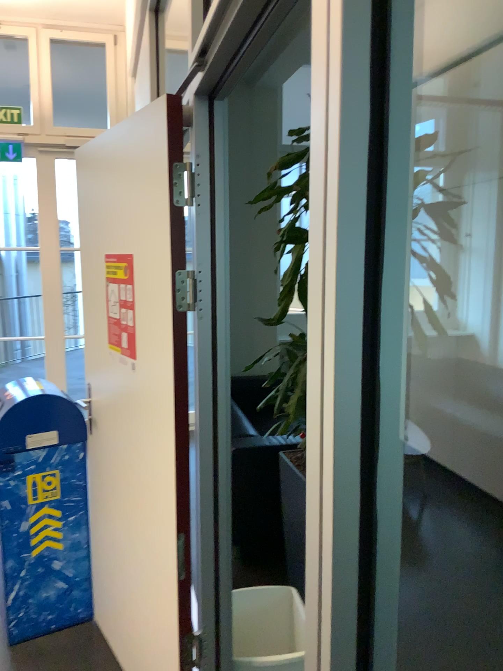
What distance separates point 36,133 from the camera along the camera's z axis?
464cm

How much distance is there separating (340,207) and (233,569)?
9.39 feet

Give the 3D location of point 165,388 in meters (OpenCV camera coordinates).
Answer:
(-0.26, 0.18, 1.68)

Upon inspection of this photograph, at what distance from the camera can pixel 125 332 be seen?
1.85m

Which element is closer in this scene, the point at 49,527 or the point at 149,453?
the point at 149,453

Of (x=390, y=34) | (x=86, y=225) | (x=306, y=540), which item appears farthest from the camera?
(x=86, y=225)

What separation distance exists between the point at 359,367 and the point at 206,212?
3.37 feet

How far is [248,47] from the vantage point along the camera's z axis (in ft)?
3.75

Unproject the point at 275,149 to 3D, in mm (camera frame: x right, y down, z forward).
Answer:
(196, -1420, 4418)

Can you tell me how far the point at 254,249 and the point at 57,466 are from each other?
9.40 feet

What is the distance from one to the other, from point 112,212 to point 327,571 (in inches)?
61.3

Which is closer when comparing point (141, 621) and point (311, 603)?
point (311, 603)

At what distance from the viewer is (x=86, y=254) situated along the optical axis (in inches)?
87.4

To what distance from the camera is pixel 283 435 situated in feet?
8.82

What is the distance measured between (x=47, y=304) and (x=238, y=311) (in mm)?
1686

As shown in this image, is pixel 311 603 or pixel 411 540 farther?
pixel 411 540

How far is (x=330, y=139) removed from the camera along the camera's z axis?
61 cm

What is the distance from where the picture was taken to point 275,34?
108cm

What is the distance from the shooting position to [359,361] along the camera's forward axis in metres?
0.63

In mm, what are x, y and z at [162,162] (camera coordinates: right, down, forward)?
(-253, -477, 1601)

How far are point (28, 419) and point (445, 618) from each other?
2.08 metres

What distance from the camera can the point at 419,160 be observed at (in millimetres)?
2412

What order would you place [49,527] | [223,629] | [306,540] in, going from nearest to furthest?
[306,540] < [223,629] < [49,527]
